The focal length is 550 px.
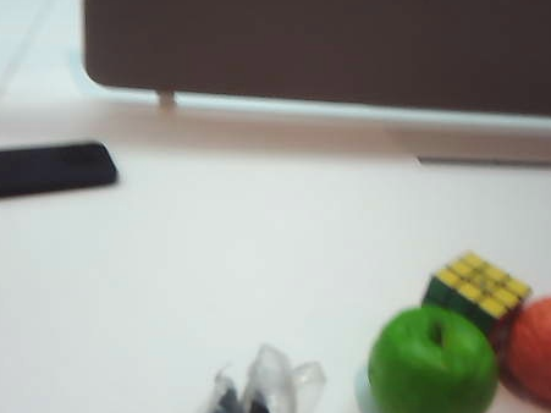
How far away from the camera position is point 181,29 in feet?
2.217

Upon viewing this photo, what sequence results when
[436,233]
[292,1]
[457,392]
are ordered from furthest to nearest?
[292,1] > [436,233] > [457,392]

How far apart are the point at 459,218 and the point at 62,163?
42.1 centimetres

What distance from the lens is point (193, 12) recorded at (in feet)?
2.186

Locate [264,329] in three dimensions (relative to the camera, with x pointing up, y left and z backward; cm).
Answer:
(-9.4, 0.8, -42.7)

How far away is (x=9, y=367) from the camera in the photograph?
36.9 centimetres

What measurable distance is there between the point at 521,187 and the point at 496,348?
1.079 ft

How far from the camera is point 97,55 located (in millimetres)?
676

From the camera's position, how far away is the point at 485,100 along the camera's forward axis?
2.680 ft

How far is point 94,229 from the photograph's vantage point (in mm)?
501

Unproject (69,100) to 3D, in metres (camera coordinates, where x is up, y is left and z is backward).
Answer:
(0.133, 0.259, -0.706)

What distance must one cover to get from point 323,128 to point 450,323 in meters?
0.433

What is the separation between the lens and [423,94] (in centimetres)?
79.0

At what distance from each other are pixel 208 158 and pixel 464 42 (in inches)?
15.63

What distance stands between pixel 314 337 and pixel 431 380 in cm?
11.9

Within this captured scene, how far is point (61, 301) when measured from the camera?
423 millimetres

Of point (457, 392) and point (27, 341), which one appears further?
point (27, 341)

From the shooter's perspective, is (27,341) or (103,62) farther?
(103,62)

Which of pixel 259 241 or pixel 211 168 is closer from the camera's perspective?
pixel 259 241

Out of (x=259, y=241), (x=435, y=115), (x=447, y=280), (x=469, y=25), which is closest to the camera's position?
(x=447, y=280)

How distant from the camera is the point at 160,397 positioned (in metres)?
0.366

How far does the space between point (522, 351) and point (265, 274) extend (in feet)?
0.686

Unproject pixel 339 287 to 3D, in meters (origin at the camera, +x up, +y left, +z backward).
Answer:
(-0.070, -0.055, -0.480)
